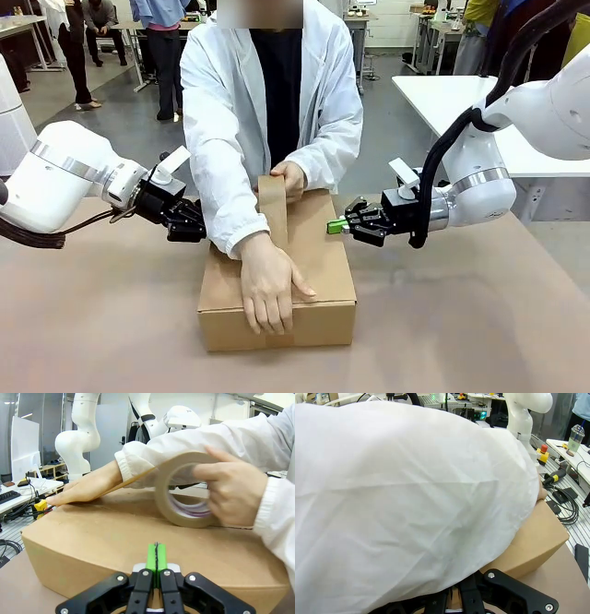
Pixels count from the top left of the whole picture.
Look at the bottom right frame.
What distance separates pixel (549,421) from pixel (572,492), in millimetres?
It comes to 3099 millimetres.
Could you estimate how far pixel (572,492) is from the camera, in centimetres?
Looks like 60.0 centimetres.
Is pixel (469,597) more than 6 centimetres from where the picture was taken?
Yes.
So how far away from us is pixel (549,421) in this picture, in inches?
Pixel (549,421) sits about 103.8 inches away.
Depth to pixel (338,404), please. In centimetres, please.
I'd say 237.2 centimetres.
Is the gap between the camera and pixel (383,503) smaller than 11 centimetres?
Yes.
